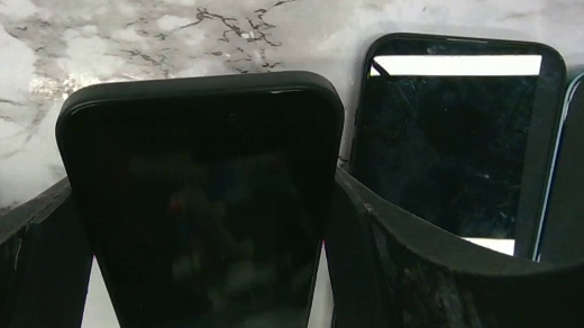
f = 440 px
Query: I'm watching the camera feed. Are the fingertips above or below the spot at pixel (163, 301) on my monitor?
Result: above
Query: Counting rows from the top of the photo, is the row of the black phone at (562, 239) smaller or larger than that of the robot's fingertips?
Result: larger
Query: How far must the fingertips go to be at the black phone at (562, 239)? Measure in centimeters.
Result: 13.8 centimetres
